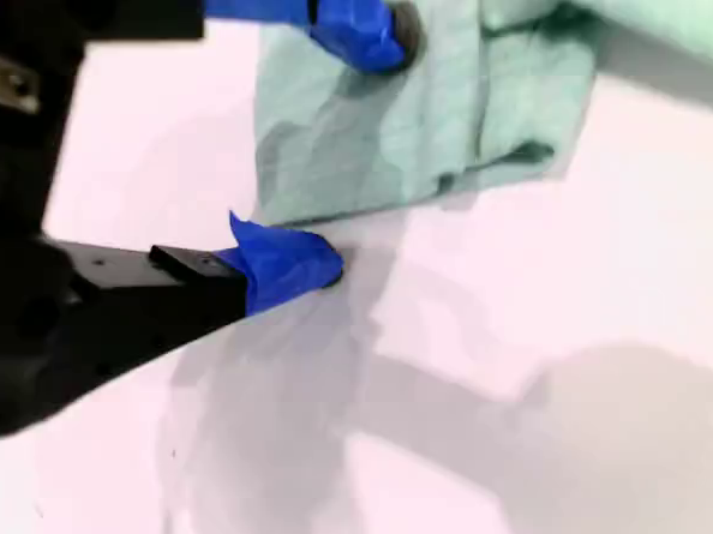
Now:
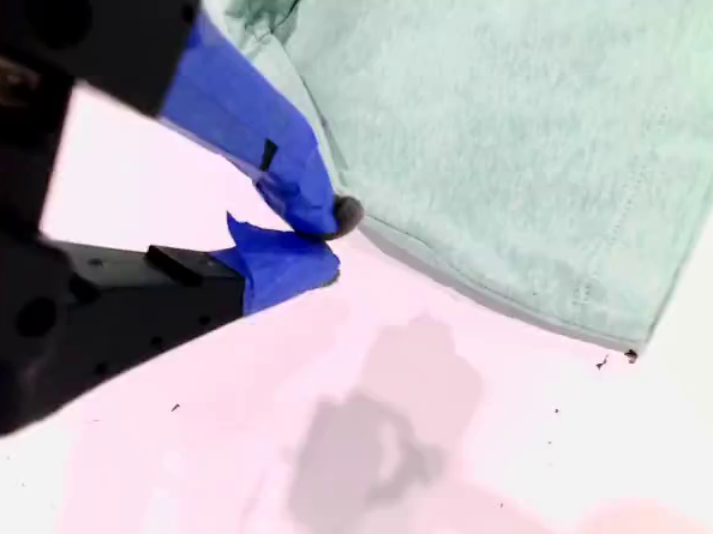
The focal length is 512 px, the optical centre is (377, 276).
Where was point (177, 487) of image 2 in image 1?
out of view
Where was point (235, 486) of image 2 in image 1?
out of view
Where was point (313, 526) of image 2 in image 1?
out of view
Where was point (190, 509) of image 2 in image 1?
out of view
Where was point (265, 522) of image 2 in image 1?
out of view
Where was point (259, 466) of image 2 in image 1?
out of view
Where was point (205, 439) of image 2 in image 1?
out of view
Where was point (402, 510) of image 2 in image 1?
out of view
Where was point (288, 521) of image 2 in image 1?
out of view
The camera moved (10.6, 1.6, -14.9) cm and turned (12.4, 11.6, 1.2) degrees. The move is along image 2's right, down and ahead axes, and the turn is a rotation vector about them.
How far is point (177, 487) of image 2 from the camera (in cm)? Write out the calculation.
Same point in image 1: out of view, so can't triangulate
Estimated depth ≈ 20.1 cm
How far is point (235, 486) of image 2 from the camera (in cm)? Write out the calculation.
Same point in image 1: out of view, so can't triangulate
Estimated depth ≈ 18.8 cm
